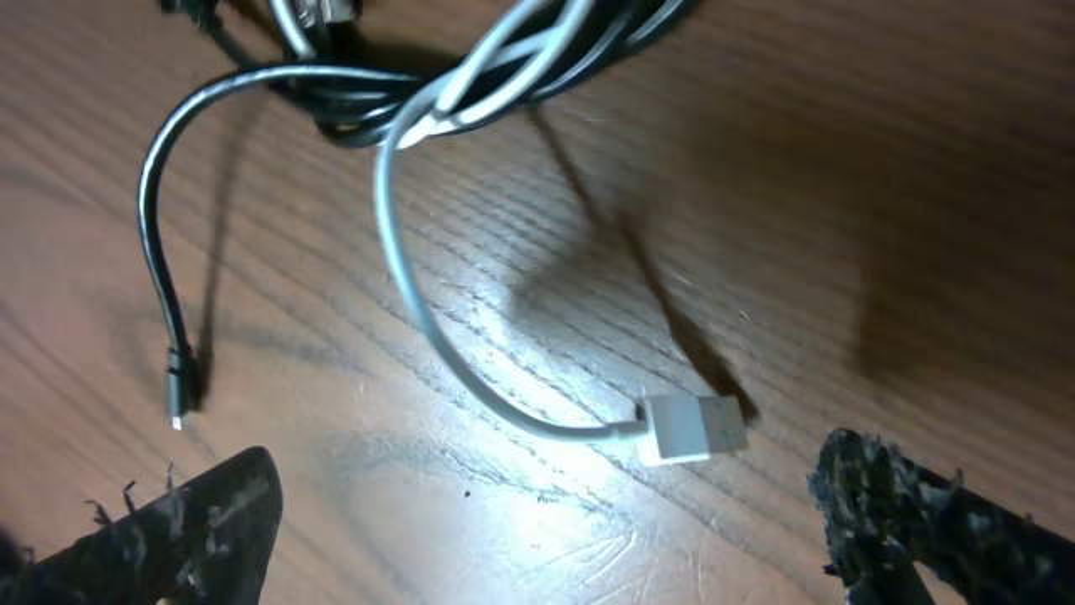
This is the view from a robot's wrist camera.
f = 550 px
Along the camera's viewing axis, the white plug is 116 mm out.
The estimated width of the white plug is 14 mm.
